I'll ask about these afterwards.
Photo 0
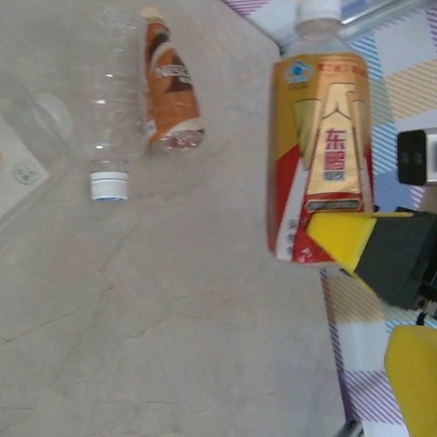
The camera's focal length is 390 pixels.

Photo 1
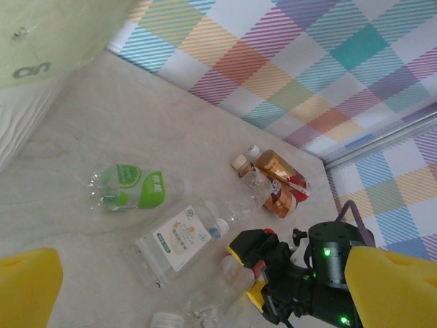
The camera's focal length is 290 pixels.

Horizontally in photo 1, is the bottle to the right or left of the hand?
left
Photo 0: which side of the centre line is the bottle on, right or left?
right
